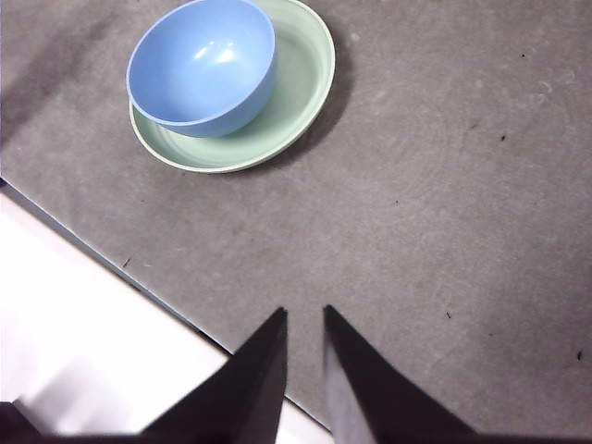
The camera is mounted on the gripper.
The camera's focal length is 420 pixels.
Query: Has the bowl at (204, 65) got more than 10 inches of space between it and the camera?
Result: Yep
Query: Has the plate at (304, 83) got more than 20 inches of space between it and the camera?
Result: Nope
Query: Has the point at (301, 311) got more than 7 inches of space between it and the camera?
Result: Yep
